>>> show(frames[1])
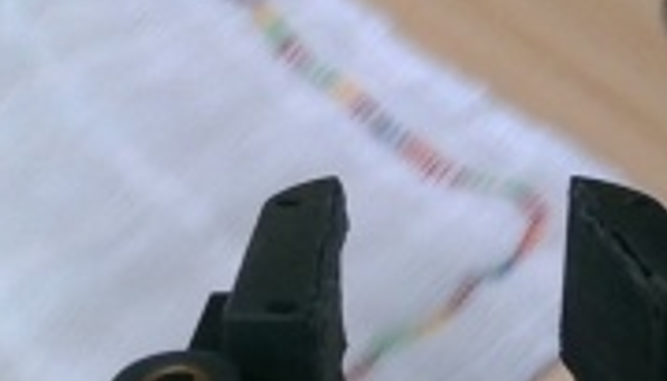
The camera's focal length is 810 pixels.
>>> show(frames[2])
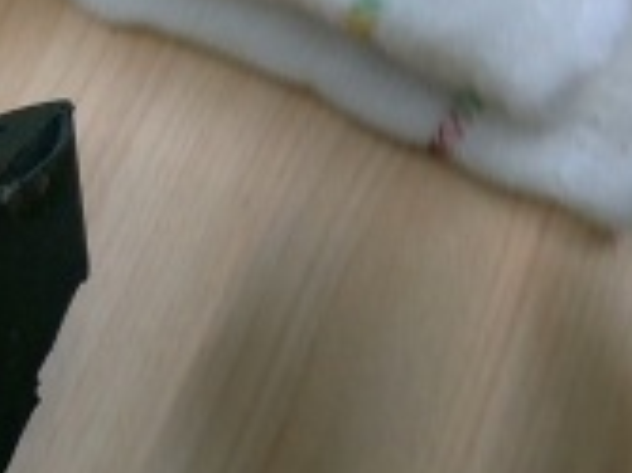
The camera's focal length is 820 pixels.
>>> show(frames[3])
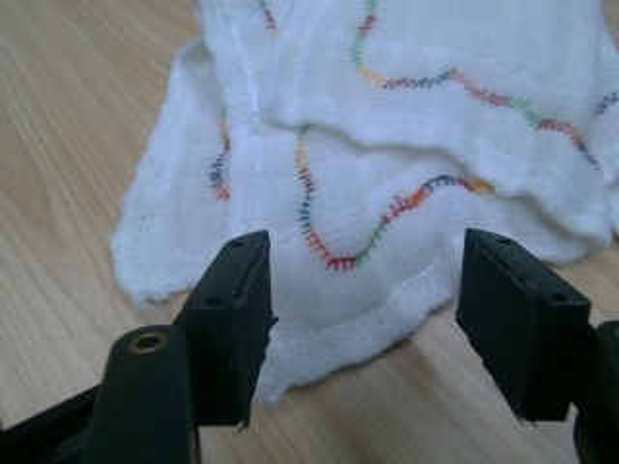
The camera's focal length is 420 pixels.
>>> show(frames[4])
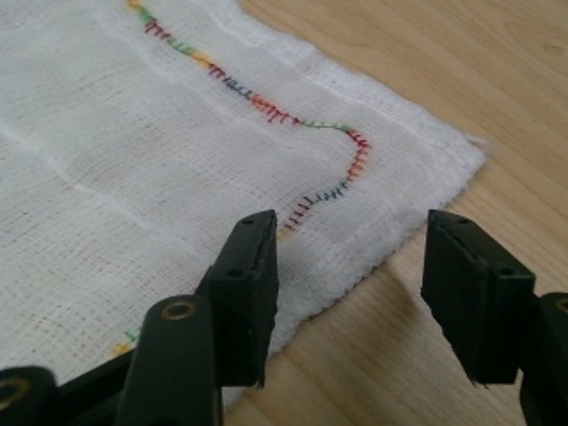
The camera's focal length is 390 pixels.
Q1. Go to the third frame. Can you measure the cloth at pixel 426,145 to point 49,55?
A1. That's roughly 0.165 m.

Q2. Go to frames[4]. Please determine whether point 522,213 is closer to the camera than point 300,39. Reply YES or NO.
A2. YES

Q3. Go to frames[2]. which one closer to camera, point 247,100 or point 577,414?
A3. Point 577,414 is nearer.

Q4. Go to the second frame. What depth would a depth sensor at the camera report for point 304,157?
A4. It's roughly 0.131 m from the lens.

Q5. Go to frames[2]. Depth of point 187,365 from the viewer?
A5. The depth is 0.122 m.

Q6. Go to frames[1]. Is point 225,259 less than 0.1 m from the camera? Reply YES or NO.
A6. NO

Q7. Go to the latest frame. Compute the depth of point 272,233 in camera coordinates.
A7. Maybe 0.087 m.

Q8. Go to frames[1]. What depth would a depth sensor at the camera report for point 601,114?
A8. Approximately 0.244 m.

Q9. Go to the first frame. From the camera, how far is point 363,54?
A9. 0.244 m from the camera.

